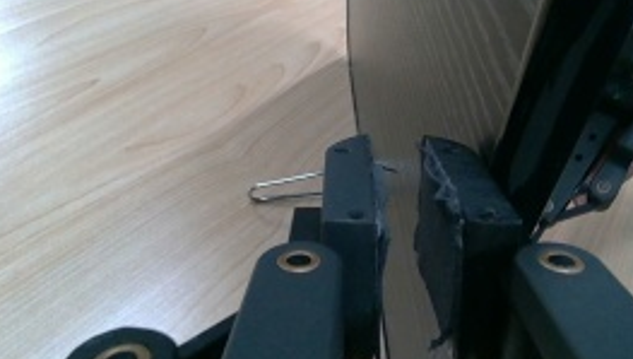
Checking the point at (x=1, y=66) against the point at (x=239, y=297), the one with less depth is the point at (x=239, y=297).
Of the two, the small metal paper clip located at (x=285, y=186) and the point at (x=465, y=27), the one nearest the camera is the point at (x=465, y=27).
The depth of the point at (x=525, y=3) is 78 mm.
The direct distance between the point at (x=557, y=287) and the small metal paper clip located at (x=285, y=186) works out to 266 mm.
